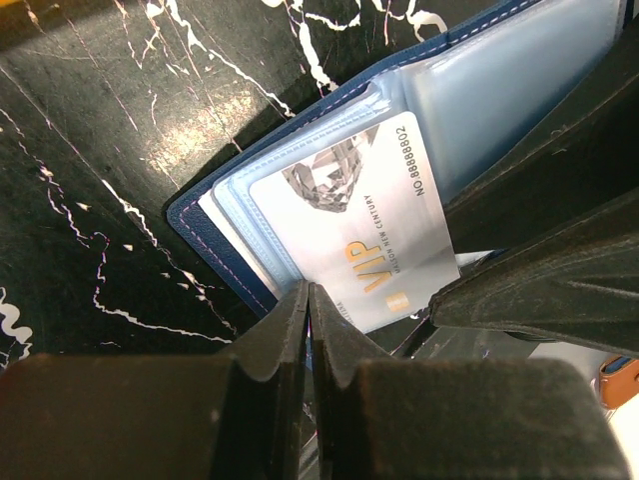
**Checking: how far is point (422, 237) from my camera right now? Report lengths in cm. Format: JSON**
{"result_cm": 14.1}

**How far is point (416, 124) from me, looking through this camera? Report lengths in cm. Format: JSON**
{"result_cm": 11.8}

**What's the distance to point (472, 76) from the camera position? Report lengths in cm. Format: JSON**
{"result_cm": 12.4}

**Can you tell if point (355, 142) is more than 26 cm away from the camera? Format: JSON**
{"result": false}

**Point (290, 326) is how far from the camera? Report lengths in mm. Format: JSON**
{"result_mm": 96}

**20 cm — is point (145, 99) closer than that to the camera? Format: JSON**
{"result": true}

